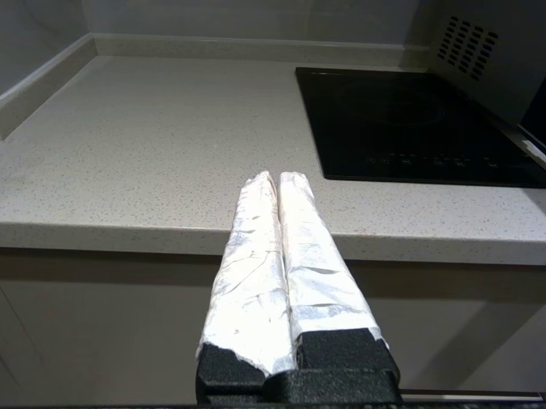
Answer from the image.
(1) The point at (x=145, y=217) to the point at (x=62, y=223), how far? Use inches. Roughly is fine. Reply in plain English.
Solution: 3 inches
(2) Depth reading at the point at (x=393, y=43)? Use inches. Roughly is fine. Reply in plain English.
Solution: The depth is 35 inches.
(3) Quick one: the point at (x=433, y=348) or the point at (x=145, y=217), which is farther out from the camera? Reply in plain English.
Solution: The point at (x=433, y=348) is further.
(4) How far into the scene is the point at (x=152, y=357), counting from the camera? Use inches. Roughly is fine. Reply in plain English.
Solution: About 23 inches.
